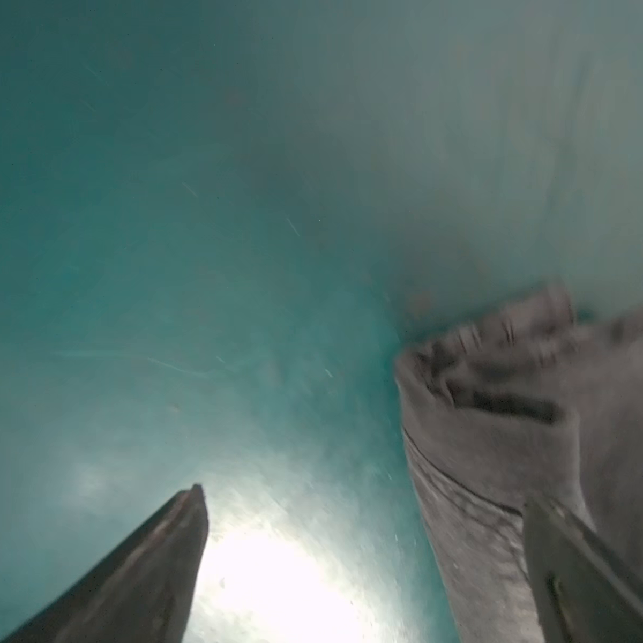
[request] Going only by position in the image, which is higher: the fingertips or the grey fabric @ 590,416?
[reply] the grey fabric @ 590,416
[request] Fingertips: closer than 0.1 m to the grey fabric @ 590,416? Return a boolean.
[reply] false
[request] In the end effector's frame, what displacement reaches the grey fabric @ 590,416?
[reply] right: 0.144 m; down: 0.072 m; forward: 0.117 m
